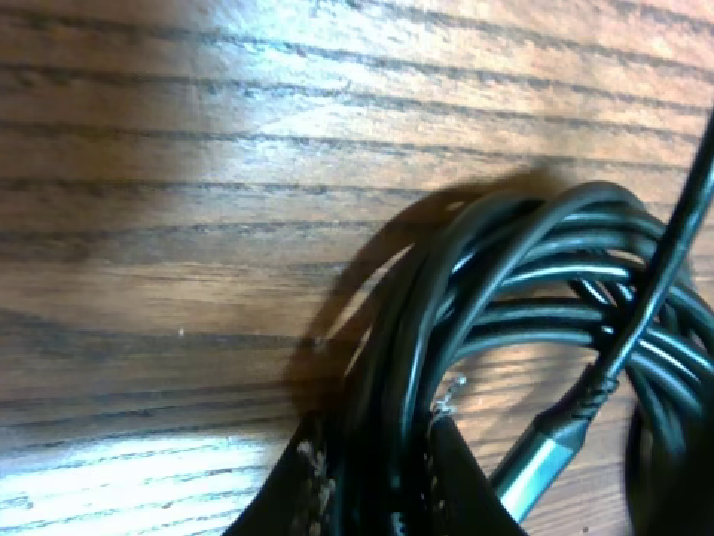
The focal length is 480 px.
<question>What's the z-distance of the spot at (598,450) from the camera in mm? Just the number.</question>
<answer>158</answer>
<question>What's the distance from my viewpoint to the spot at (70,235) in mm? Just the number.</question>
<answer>67</answer>
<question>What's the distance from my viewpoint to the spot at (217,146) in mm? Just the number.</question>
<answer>70</answer>
